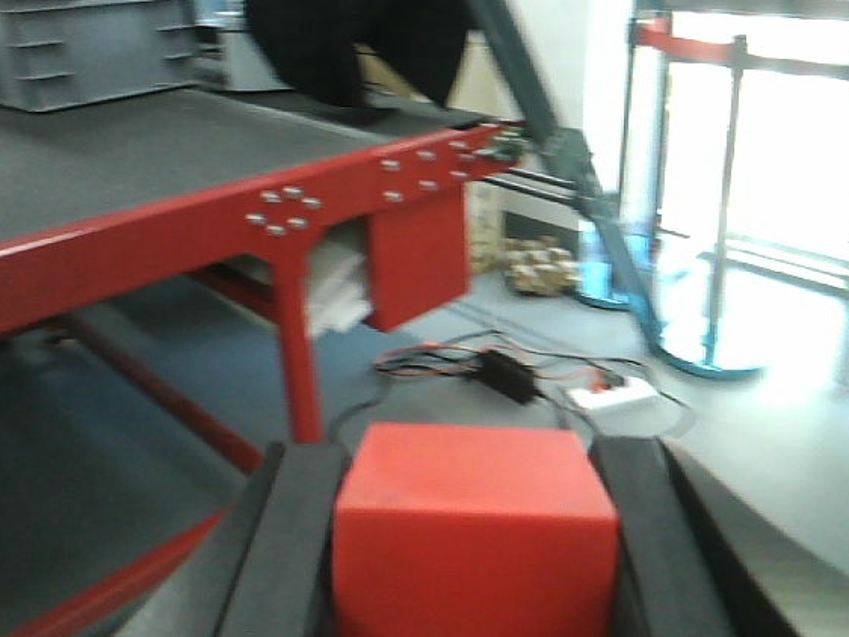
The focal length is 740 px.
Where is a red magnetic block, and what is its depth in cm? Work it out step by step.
Pixel: (476, 533)
Edges: (334, 547), (617, 547)
Span in the image = 617 - 334 = 283 px
Actual span ≈ 3.3 cm
Depth = focal length · actual span / span in the image = 740 · 3.3 / 283 = 8.6 cm
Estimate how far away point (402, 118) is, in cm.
151.7
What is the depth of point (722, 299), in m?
2.120
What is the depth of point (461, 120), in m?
1.479
